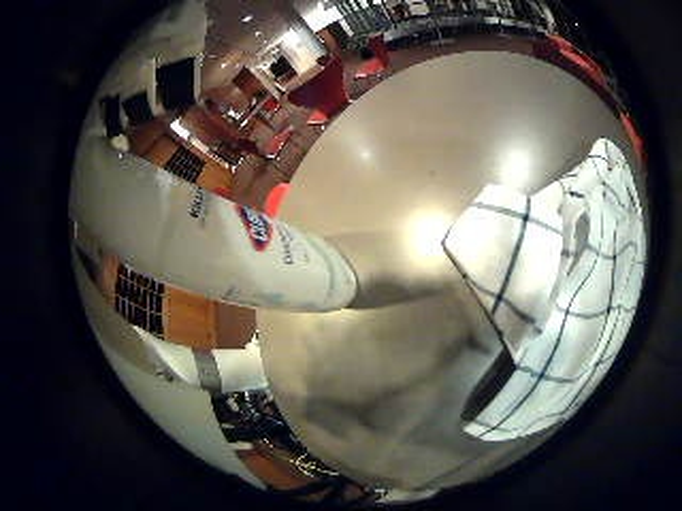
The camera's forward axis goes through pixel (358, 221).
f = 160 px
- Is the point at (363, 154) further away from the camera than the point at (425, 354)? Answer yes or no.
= Yes.
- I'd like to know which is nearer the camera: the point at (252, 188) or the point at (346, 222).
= point at (346, 222)
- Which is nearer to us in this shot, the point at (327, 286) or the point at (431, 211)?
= point at (327, 286)
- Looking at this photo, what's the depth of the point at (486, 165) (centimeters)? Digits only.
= 14.3
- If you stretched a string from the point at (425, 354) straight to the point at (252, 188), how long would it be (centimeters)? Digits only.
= 293.5
